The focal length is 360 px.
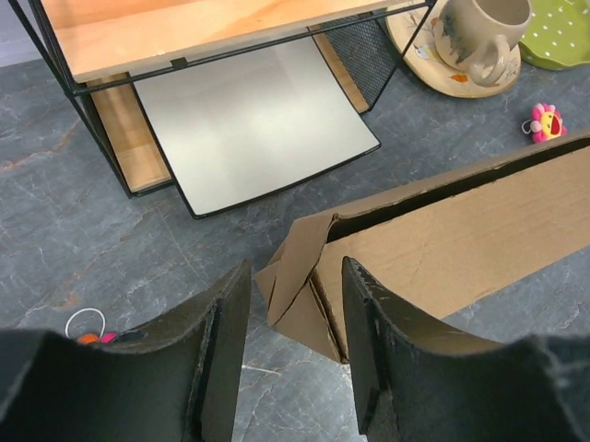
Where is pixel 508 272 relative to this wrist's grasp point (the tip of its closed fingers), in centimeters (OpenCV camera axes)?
(12.1, 1.0, 5.7)

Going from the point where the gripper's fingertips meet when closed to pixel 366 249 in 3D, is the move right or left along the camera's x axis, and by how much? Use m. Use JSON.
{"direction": "right", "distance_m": 0.036}

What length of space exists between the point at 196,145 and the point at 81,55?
14.9 cm

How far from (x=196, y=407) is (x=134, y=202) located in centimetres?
32.7

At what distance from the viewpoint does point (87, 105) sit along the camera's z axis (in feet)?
1.037

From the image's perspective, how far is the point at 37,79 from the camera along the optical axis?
0.381 meters

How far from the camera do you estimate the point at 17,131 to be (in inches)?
14.15

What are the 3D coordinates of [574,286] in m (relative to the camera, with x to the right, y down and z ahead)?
(0.330, 0.078, 0.430)

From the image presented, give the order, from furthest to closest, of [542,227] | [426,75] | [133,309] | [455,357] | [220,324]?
1. [426,75]
2. [133,309]
3. [542,227]
4. [220,324]
5. [455,357]

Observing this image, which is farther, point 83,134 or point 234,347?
point 83,134

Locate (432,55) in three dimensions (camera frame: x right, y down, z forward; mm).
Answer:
(182, -230, 494)

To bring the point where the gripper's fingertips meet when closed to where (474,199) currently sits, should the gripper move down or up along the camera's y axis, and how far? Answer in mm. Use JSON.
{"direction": "up", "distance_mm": 32}

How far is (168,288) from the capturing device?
1.115 ft

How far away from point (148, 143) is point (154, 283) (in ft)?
0.466

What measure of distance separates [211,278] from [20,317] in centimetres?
16.3

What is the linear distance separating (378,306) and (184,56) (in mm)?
215

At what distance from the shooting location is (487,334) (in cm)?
38.8

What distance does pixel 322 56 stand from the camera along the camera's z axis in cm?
42.5

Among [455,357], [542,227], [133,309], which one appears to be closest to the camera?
[455,357]

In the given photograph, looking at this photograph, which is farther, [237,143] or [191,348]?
[237,143]

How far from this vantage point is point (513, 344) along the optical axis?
3.5cm

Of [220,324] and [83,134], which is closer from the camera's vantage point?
[220,324]

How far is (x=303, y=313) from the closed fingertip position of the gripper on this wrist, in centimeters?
6.8

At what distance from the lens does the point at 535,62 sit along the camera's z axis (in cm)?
53.2

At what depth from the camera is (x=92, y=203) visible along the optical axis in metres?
0.351

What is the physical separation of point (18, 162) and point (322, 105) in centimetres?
31.4

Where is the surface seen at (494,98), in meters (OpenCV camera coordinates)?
(0.274, -0.176, 0.506)
